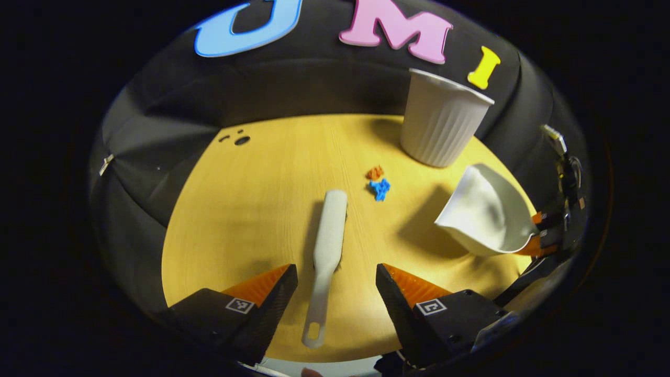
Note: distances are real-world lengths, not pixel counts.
what is distance between point (x=392, y=193) and point (x=320, y=203) Answer: 143 millimeters.
Estimate the distance from the camera to point (x=284, y=147). Answer: 383 millimeters.
What is the depth value of point (x=315, y=86)? Answer: 359 millimeters.
Would you say point (x=285, y=233) lies more than 300 millimeters from where the camera is? Answer: No.
Looking at this photo, is point (x=392, y=193) or point (x=303, y=244) farther from where the picture was taken? Answer: Point (x=392, y=193).
